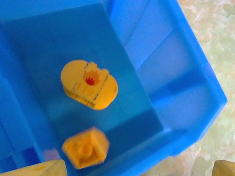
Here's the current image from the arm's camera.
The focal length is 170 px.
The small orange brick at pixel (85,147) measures 4.6 cm across.
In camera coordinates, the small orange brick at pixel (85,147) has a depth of 16.6 cm.
